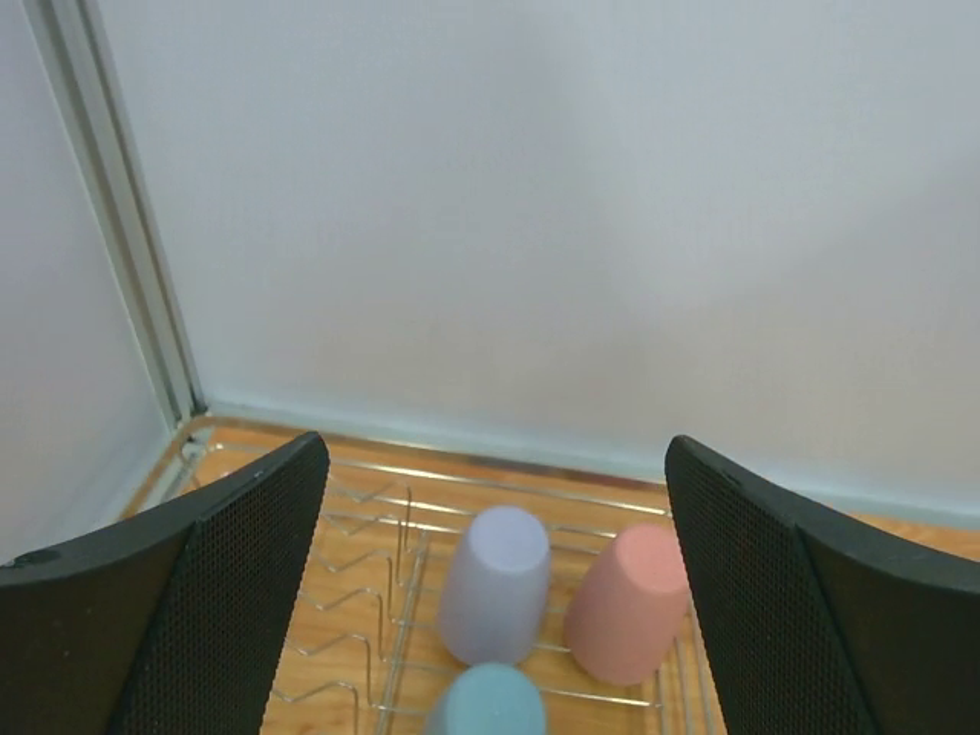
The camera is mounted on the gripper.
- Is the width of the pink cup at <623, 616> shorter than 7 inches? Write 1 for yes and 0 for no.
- 1
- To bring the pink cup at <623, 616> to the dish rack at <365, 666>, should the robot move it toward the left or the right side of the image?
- Left.
